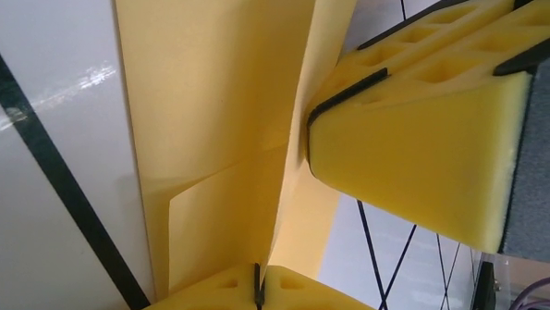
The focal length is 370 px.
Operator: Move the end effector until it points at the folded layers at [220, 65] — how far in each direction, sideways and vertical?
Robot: 0.4 inches left; 2.0 inches up
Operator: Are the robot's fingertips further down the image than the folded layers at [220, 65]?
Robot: yes
